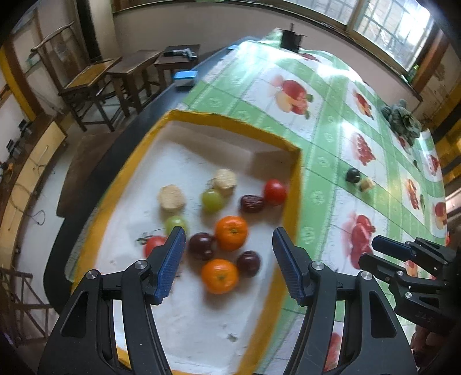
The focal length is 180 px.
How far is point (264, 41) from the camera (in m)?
0.366
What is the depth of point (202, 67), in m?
0.333
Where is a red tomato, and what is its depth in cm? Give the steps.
Location: (274, 193)
Edge pixels: (272, 205), (277, 180)
Span in the image = √((277 - 272)² + (205 - 180)²) = 25 px
Physical span ≈ 3.0 cm
Distance from the camera = focal length · physical span / span in the image = 180 · 3.0 / 25 = 21.6 cm
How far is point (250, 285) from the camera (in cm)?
17.4
